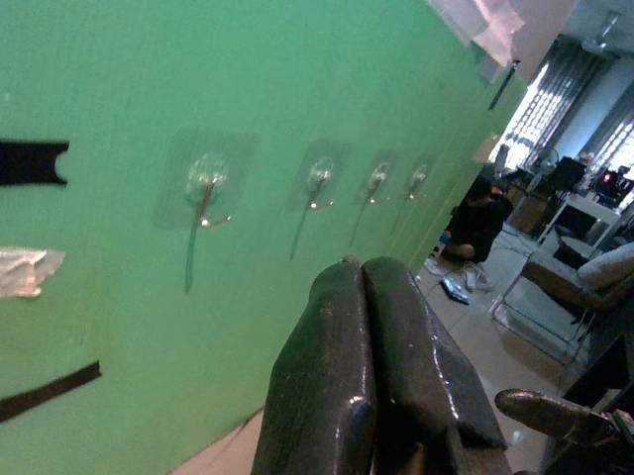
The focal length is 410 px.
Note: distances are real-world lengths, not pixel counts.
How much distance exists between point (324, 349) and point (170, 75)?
0.144 metres

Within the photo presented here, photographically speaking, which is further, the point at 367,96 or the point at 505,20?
the point at 505,20

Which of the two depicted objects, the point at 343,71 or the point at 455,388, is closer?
the point at 455,388

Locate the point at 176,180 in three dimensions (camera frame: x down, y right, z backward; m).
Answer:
(-0.028, -0.070, -0.196)

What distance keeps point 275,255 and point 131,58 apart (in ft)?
0.611

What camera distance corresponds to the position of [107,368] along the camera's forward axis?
23.1 cm

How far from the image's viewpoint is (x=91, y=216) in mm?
170

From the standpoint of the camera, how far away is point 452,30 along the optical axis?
1.046 ft

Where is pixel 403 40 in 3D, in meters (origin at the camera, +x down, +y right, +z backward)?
(-0.137, 0.057, -0.275)

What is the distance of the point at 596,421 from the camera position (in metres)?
0.276

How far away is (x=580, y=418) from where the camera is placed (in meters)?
0.280

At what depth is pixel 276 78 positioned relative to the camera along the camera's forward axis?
0.682 ft

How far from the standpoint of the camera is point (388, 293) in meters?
0.077

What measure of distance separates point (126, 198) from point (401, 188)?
0.312m

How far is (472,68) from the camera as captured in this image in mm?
391

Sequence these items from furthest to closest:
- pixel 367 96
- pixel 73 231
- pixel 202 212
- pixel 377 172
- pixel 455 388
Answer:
pixel 377 172 → pixel 367 96 → pixel 202 212 → pixel 73 231 → pixel 455 388

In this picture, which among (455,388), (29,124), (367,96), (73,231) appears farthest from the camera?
(367,96)

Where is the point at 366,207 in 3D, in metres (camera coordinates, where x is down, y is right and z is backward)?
(-0.031, 0.044, -0.391)

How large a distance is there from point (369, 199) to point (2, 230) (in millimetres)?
293

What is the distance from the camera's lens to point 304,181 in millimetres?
285

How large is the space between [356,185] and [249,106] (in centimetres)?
16.1

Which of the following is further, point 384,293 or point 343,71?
point 343,71

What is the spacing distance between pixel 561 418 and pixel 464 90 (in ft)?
0.998
